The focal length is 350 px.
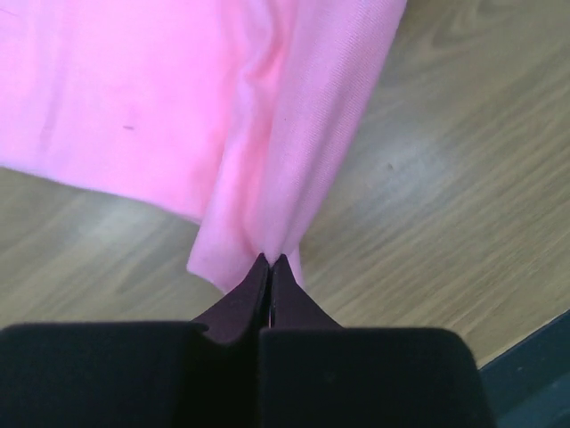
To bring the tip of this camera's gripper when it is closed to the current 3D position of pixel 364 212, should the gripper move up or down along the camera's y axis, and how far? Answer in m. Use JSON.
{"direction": "up", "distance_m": 0.020}

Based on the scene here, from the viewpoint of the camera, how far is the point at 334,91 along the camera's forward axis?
0.127 metres

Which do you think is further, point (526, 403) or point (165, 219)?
point (526, 403)

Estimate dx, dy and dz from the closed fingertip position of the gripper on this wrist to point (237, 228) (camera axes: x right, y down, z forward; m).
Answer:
(-0.020, -0.011, 0.032)

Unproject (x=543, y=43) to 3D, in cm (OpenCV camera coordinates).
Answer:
(14.3, -9.8, 19.3)

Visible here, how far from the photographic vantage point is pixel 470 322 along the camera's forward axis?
0.222m

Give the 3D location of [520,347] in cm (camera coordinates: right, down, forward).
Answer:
(15.4, 8.4, 22.7)

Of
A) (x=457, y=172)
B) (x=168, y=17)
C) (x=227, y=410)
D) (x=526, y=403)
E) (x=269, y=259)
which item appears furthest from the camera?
(x=526, y=403)

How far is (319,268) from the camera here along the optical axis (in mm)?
209

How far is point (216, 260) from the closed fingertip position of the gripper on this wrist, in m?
0.049

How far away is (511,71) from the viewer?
194mm

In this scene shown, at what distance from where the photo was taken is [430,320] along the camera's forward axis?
8.65 inches

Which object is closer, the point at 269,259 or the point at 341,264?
the point at 269,259

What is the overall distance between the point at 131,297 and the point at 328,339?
20.0 cm

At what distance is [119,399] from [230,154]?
15.6 cm

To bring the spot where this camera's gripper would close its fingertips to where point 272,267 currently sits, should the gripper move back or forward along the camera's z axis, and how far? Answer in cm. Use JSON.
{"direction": "back", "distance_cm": 2.4}

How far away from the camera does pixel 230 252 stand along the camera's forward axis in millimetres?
184

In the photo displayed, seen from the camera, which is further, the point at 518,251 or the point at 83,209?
the point at 518,251

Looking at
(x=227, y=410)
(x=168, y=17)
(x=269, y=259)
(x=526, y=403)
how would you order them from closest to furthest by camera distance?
1. (x=227, y=410)
2. (x=269, y=259)
3. (x=168, y=17)
4. (x=526, y=403)

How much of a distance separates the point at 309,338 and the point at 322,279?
0.180 meters

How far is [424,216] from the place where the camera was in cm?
20.7

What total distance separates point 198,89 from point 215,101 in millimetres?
10

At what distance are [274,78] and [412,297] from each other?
0.499 ft

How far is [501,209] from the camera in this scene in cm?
20.9

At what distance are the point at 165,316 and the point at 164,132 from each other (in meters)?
0.108

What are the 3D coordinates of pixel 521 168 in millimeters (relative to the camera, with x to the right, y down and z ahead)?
(139, -30, 205)

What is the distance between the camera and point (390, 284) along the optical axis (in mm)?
214
